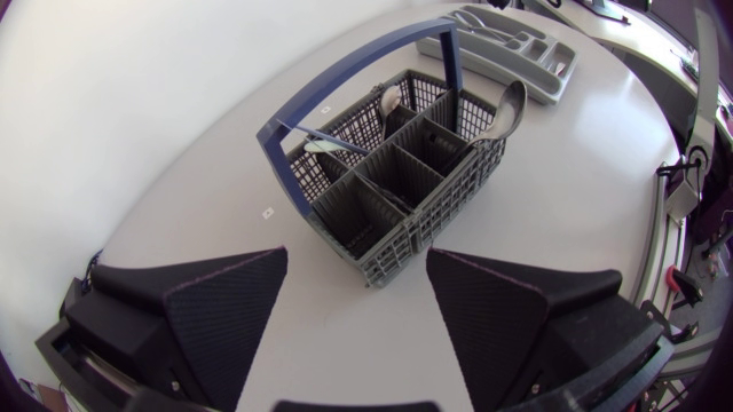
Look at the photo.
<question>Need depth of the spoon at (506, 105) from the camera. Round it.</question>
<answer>0.19 m from the camera.</answer>
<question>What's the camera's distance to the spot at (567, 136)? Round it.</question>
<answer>The depth is 0.33 m.</answer>
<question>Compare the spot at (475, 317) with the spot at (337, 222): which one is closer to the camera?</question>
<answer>I'd say the spot at (475, 317).</answer>
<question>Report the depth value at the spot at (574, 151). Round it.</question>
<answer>Somewhere near 0.31 m.</answer>
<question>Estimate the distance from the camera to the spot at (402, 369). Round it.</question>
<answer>The spot at (402, 369) sits about 0.23 m away.</answer>
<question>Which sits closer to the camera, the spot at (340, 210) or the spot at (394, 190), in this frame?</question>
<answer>That's the spot at (340, 210).</answer>
